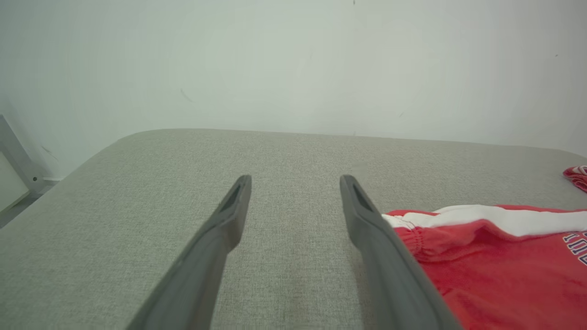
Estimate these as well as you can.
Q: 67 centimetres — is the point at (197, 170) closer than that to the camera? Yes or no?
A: yes
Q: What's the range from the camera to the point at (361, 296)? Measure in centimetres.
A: Roughly 17.2 centimetres from the viewpoint.
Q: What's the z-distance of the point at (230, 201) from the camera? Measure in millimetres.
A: The camera is 90 millimetres from the point at (230, 201).
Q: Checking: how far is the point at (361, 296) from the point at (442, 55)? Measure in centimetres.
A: I get 58.1 centimetres.
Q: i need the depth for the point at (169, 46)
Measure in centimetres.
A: The camera is 49.2 centimetres from the point at (169, 46).
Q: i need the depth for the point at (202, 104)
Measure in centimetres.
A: The point at (202, 104) sits about 55.8 centimetres away.
